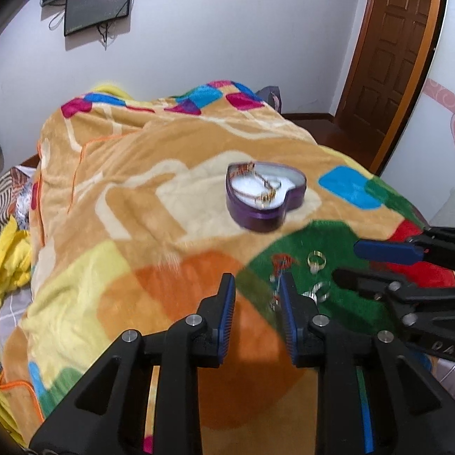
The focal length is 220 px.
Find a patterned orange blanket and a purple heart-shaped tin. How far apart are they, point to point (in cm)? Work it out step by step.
Patterned orange blanket: at (146, 196), depth ≈ 24.0 cm
Purple heart-shaped tin: at (266, 196), depth ≈ 24.3 cm
Difference in the image plane ≈ 14.8 cm
Depth difference = 24.3 − 24.0 = 0.3 cm
Distance = √(difference in the image plane² + depth difference²) = √(14.8² + 0.3²) = 14.8 cm
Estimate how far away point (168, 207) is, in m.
0.238
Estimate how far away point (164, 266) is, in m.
0.176
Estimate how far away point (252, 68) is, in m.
1.296
